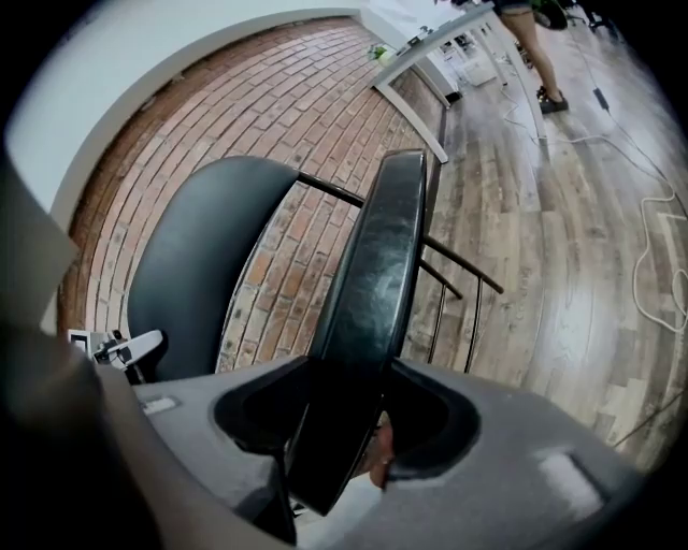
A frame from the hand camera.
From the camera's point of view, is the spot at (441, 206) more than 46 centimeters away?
yes

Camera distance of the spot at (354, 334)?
9.3 centimeters

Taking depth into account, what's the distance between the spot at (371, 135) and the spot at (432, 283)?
79.4 centimeters

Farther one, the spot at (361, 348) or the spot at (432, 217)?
the spot at (432, 217)

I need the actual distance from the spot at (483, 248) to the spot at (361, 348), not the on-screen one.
81.9 centimeters

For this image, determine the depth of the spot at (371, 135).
63.9 centimeters

